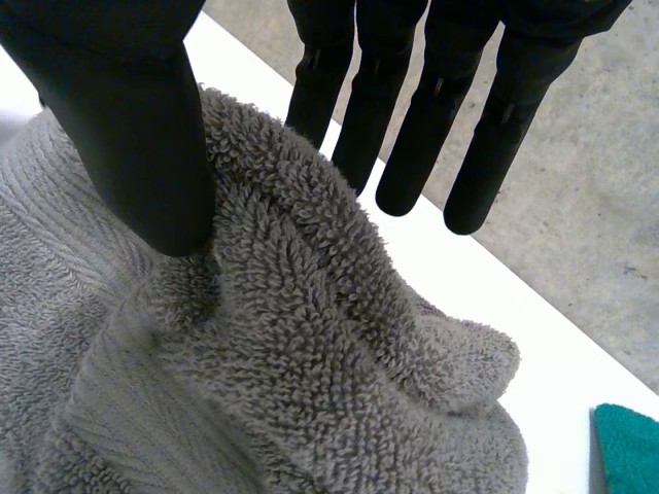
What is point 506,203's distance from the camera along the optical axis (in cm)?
61.1

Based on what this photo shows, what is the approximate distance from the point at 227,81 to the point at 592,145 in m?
0.546

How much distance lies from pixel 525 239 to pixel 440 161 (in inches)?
7.02

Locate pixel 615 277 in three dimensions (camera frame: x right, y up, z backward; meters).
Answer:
(0.403, -0.047, -0.559)

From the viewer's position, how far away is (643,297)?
548mm

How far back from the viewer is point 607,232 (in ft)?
1.813

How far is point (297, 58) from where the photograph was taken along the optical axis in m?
0.740

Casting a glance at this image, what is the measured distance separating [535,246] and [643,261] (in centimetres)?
13.1

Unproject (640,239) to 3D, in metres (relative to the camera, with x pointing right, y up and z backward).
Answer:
(0.419, 0.006, -0.535)

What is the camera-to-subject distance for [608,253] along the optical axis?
1.829ft

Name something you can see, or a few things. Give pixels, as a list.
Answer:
- green cloth (628, 449)

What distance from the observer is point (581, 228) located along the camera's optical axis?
568 millimetres

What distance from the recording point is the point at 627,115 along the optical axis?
1.684ft

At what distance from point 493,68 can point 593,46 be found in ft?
0.397

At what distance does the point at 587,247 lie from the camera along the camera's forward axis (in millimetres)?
569
